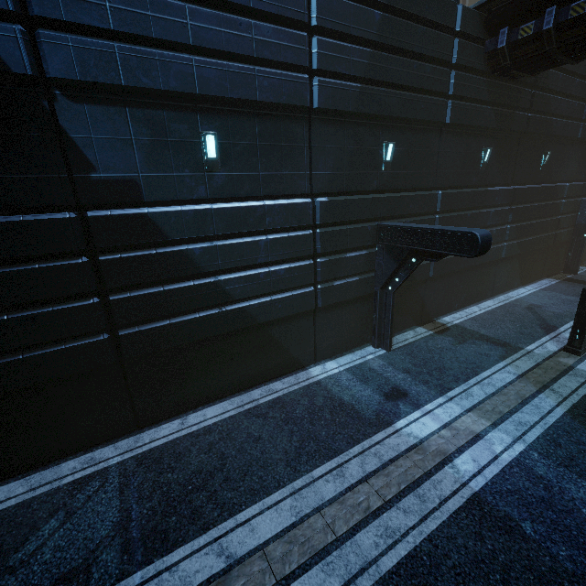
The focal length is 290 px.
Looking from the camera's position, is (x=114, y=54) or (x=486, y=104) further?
(x=486, y=104)

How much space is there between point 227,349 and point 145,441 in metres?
3.19

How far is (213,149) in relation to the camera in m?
7.25

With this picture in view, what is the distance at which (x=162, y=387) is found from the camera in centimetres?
826

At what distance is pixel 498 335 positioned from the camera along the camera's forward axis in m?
12.4

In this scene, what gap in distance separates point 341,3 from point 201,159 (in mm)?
5693

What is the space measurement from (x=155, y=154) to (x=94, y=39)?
211 cm

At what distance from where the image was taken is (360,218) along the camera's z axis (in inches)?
395

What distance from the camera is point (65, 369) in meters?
6.77

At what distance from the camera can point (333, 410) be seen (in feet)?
28.3

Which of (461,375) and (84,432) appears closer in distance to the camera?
(84,432)

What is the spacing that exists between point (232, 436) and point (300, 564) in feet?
11.2

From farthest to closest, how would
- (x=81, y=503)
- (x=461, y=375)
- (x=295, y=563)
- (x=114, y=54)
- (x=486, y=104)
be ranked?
(x=486, y=104), (x=461, y=375), (x=81, y=503), (x=114, y=54), (x=295, y=563)

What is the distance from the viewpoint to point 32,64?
5.31 metres

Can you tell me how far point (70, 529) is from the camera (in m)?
5.80

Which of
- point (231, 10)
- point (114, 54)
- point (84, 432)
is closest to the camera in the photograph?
point (114, 54)

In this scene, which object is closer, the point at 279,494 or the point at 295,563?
the point at 295,563

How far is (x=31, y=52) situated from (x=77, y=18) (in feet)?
3.43

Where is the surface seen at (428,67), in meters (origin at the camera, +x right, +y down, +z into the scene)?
(4.58, -7.59, 9.86)

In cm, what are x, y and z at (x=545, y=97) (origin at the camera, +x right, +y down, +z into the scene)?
(1189, -922, 1381)

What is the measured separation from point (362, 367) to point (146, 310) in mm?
7354

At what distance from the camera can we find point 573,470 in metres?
6.50

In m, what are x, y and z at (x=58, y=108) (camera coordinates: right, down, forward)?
(-4.61, -3.62, 5.75)
